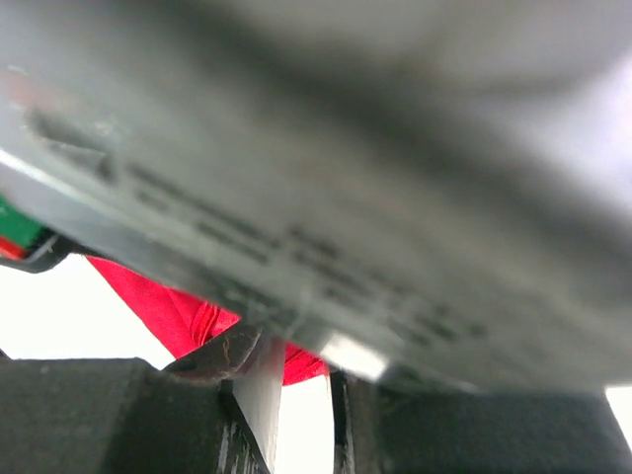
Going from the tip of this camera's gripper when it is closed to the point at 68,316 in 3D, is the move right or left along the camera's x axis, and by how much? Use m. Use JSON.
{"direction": "left", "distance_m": 0.132}

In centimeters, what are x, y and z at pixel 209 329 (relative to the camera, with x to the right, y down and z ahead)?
(-5.0, 4.1, 17.8)

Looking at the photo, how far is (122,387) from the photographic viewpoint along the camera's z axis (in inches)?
1.43

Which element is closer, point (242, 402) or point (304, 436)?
point (242, 402)

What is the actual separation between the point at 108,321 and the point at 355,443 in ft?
0.617

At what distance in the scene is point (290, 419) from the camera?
0.197 meters

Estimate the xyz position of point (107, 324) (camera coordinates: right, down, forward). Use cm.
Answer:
(-11.4, 4.6, 20.7)

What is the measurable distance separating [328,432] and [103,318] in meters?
0.133

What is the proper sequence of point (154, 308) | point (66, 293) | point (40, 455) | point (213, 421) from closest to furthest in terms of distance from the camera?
point (40, 455) < point (213, 421) < point (154, 308) < point (66, 293)

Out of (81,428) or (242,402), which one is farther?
(242,402)

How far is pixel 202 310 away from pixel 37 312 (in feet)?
0.380

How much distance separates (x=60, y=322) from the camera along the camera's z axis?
0.216 meters

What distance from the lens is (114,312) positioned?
20.3 centimetres

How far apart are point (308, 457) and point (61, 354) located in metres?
0.154

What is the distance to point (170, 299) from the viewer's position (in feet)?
0.595

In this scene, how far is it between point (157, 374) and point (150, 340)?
181 millimetres

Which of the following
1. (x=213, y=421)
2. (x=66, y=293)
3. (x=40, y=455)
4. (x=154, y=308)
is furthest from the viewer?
(x=66, y=293)

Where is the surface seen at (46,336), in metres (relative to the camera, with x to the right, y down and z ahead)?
(-0.158, 0.056, 0.222)

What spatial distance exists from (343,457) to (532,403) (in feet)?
0.168

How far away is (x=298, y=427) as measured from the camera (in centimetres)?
19.7

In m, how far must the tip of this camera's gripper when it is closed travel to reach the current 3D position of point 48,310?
0.161

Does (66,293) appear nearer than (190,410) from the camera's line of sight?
No

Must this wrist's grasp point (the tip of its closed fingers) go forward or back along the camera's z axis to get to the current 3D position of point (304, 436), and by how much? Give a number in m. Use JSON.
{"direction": "forward", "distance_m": 0.049}

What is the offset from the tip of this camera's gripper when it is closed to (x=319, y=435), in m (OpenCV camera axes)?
(0.006, 0.080, 0.047)

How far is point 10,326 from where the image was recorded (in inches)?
8.96

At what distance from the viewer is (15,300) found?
219mm

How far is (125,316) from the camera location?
202 millimetres
